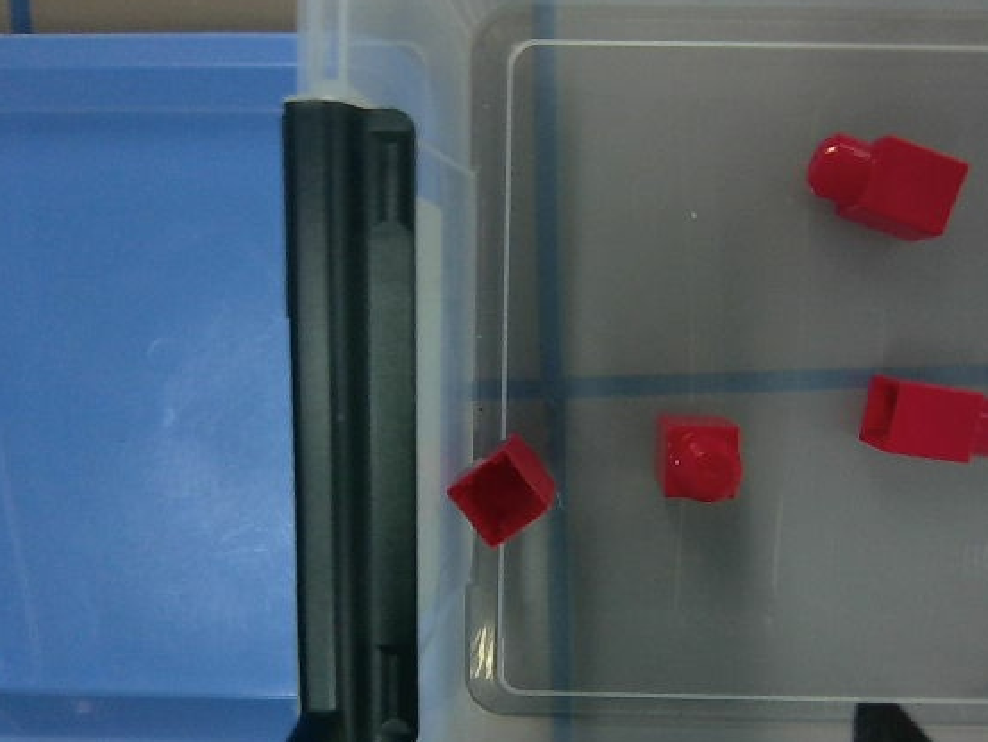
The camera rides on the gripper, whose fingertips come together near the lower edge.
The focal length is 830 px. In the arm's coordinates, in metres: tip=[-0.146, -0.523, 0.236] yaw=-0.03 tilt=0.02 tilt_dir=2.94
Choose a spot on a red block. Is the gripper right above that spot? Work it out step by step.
Red block: at (895, 186)
Going straight down, the gripper lands at: (569, 493)
Gap right in the picture ≈ 0.134 m
Gap up in the picture ≈ 0.131 m
Picture right, in the arm's axes = (cos(yaw), sin(yaw)) = (cos(-0.03), sin(-0.03)) = (1.000, -0.030)
Picture up, in the arm's axes = (-sin(yaw), cos(yaw)) = (0.030, 1.000)
Move = gap right × picture right + gap up × picture up = 0.134 × (1.000, -0.030) + 0.131 × (0.030, 1.000) = (0.138, 0.127) m
Goal = tip + move = (-0.146, -0.523) + (0.138, 0.127) = (-0.008, -0.396) m
Length of the move = √(0.138² + 0.127²) = 0.188 m
Lined up (within 0.02 m)? 0.188 ≥ 0.02, so no
